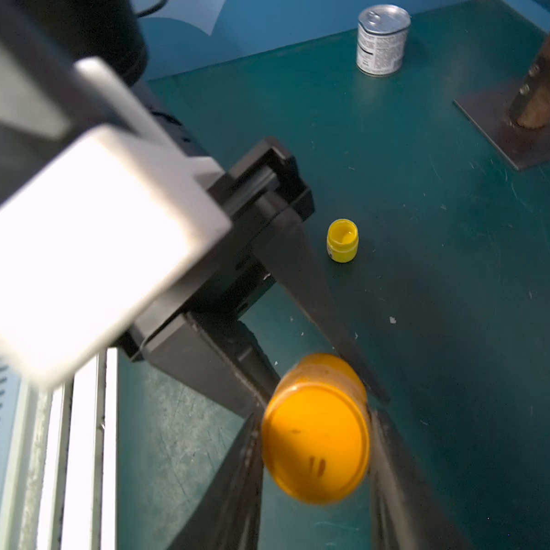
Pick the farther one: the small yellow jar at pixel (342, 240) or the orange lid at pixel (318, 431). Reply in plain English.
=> The small yellow jar, it's more distant.
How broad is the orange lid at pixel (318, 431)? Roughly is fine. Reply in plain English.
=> Roughly 29 mm.
